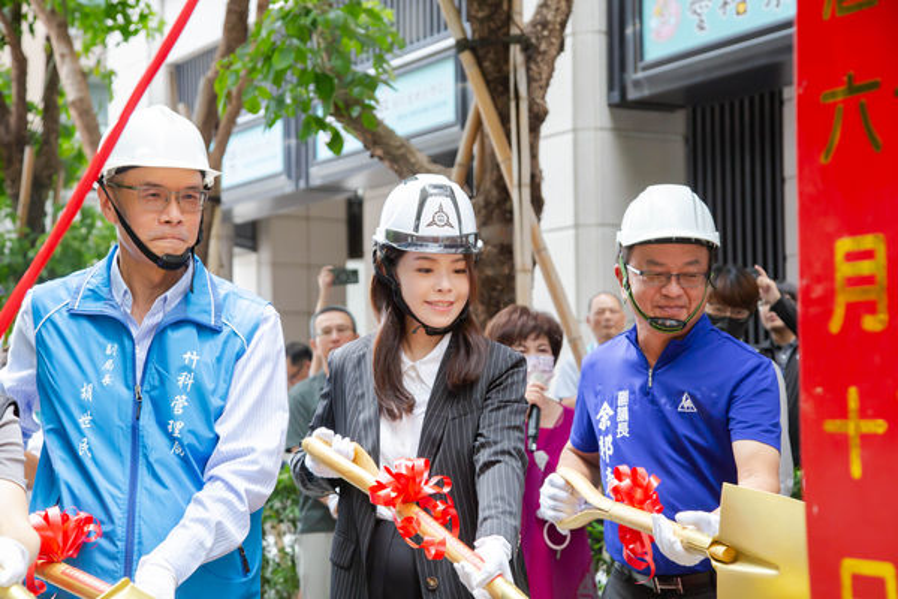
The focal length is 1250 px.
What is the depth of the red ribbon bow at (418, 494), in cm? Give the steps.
Endpoints: (377, 478), (444, 557)
Real size ≈ 25.7 cm
Apparent size = sqrt((444 - 377)^2 + (557 - 478)^2) = 104 px
Depth = focal length * real size / apparent size = 1250 * 25.7 / 104 = 308.9 cm
